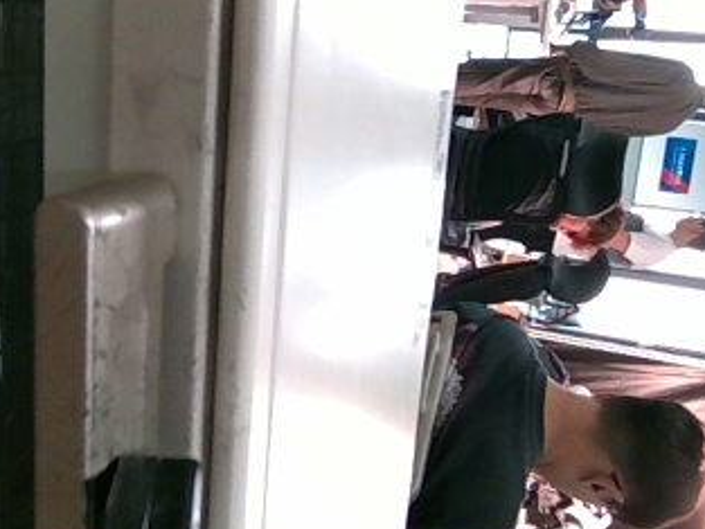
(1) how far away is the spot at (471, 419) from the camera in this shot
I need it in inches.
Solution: Roughly 59.5 inches.
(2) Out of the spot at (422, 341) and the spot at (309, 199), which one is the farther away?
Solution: The spot at (422, 341) is the farther one.
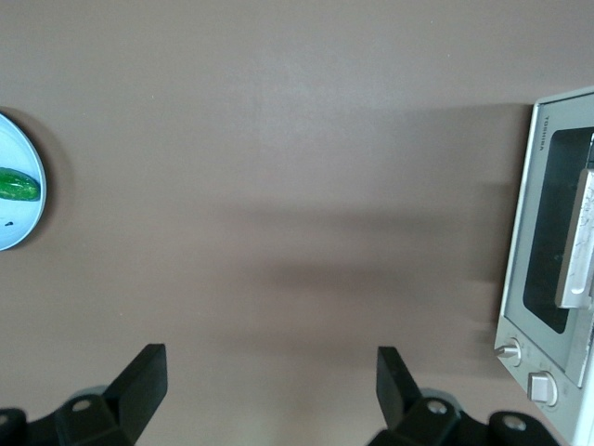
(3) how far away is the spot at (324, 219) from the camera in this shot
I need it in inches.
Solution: Roughly 21.0 inches.
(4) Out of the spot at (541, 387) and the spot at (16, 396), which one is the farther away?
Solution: The spot at (16, 396) is the farther one.
